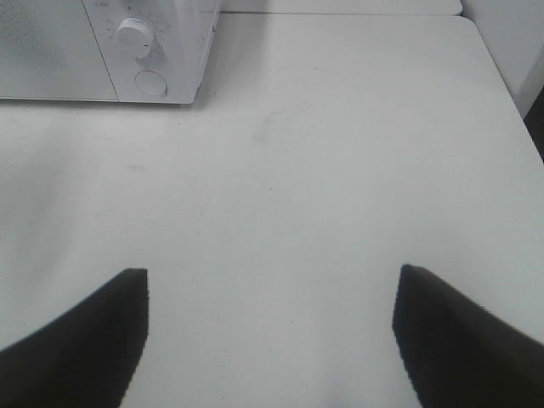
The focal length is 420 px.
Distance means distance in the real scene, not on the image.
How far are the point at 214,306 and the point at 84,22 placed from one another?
1.033 ft

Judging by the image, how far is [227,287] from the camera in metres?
0.376

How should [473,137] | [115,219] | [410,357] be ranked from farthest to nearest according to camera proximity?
[473,137] → [115,219] → [410,357]

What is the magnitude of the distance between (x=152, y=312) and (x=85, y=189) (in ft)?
0.544

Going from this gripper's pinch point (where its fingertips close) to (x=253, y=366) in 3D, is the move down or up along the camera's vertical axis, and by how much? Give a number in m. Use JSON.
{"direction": "down", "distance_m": 0.108}

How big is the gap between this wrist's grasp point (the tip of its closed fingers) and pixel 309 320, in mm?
250

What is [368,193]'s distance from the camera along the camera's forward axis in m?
0.443

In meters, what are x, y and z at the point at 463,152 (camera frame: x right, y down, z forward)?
(0.217, -0.039, 0.484)

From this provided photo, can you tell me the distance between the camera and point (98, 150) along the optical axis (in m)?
0.489

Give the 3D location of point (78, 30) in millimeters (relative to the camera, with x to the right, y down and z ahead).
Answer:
(-201, -164, 446)

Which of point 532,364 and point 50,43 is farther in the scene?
point 50,43

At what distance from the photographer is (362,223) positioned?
418 millimetres

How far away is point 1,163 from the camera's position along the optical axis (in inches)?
18.72

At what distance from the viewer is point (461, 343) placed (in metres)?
0.086

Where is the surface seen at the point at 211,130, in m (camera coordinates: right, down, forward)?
(-0.073, -0.068, 0.509)

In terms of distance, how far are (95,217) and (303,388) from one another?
256mm

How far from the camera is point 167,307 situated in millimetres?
365

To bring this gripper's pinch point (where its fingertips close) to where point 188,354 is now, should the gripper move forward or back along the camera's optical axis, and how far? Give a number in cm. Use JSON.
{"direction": "forward", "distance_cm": 22.0}

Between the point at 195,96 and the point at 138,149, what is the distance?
0.357ft

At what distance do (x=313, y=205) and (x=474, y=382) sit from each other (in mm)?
353

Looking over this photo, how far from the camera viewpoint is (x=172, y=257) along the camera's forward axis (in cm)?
39.6

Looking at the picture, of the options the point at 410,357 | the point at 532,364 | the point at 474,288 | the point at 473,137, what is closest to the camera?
the point at 532,364

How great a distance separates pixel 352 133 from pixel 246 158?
0.131 meters

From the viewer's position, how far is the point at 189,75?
486mm

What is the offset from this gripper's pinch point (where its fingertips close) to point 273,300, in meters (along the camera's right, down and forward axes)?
(0.001, 0.067, 0.247)

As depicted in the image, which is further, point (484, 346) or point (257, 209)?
point (257, 209)
